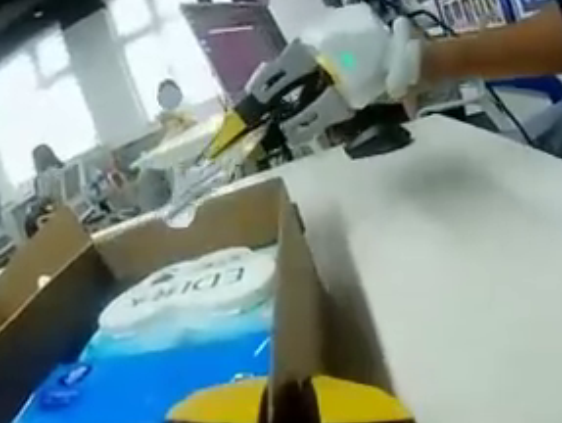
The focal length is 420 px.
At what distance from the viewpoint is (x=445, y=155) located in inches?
18.53

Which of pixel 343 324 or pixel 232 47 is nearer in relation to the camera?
pixel 343 324

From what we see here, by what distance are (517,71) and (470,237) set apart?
23.0cm

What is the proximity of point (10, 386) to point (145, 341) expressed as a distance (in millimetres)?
75

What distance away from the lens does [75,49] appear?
371.7 centimetres

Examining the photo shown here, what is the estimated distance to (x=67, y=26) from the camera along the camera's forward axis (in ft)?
11.971

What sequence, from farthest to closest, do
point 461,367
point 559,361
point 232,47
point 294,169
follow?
point 232,47
point 294,169
point 461,367
point 559,361

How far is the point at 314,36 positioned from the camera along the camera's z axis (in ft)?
0.903

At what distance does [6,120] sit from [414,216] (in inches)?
189.96

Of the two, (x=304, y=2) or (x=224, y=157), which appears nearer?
(x=224, y=157)

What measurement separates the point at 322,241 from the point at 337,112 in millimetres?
115

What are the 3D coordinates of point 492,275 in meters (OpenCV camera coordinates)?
(0.130, 0.040, 0.229)

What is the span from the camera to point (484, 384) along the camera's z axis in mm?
158

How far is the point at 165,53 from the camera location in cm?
380.6

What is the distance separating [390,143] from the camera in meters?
0.574

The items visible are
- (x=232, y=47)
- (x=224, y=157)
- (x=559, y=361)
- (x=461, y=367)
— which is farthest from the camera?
(x=232, y=47)

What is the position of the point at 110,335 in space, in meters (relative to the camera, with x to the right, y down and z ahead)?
(-0.091, 0.067, 0.201)

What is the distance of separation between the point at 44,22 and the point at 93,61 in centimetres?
75.7

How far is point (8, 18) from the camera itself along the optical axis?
3.086 meters

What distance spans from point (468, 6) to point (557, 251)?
9.845 ft

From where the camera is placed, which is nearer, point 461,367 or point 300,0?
point 461,367

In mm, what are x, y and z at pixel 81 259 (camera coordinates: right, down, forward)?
(-137, 33, 258)

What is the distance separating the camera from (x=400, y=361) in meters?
0.196
